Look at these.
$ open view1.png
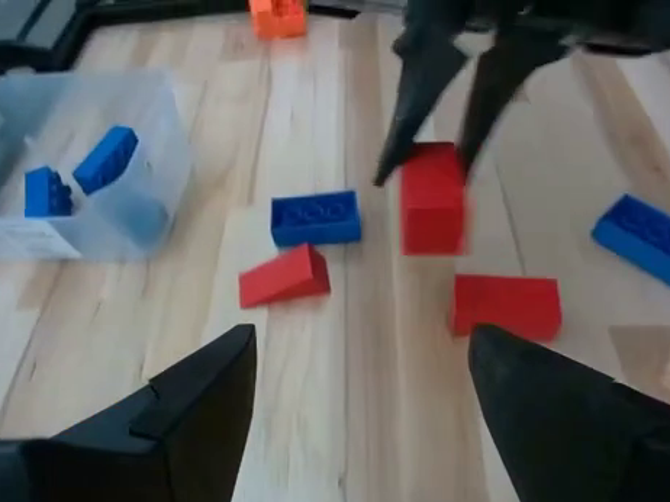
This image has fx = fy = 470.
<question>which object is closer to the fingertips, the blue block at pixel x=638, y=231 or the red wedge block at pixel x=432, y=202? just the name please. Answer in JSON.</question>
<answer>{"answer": "red wedge block"}</answer>
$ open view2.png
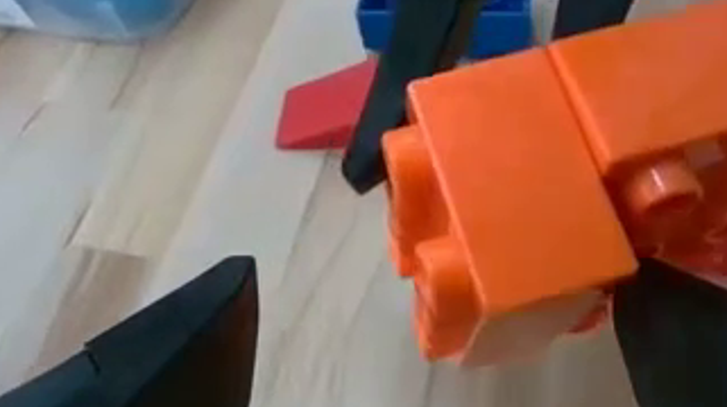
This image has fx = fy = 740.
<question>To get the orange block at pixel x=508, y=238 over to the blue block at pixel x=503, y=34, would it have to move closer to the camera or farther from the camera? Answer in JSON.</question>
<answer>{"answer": "farther"}</answer>
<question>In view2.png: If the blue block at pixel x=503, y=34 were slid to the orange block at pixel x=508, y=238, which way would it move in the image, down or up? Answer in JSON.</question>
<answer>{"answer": "down"}</answer>
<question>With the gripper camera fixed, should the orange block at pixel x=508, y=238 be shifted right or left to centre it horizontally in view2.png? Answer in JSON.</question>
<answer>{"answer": "left"}</answer>
